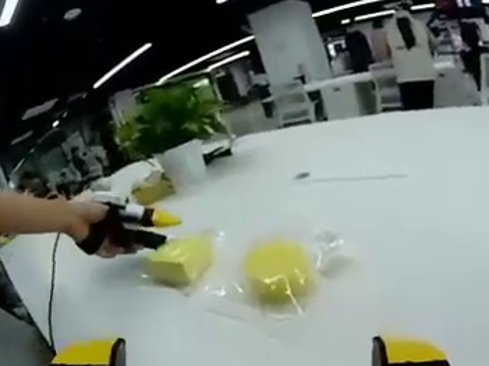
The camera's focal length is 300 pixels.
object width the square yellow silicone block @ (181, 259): 10.4 centimetres
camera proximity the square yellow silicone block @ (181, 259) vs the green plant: the square yellow silicone block
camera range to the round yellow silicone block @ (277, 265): 33.5 centimetres
